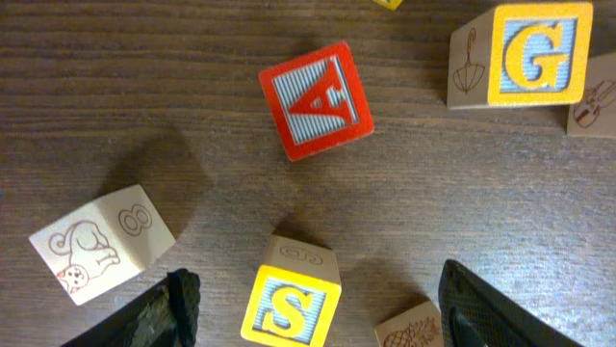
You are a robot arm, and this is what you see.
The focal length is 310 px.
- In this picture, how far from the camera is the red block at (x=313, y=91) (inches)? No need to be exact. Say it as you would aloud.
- Four inches.
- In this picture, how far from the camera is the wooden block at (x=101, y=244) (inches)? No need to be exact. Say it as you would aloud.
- Four inches.
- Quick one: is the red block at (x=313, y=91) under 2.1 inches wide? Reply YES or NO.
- YES.
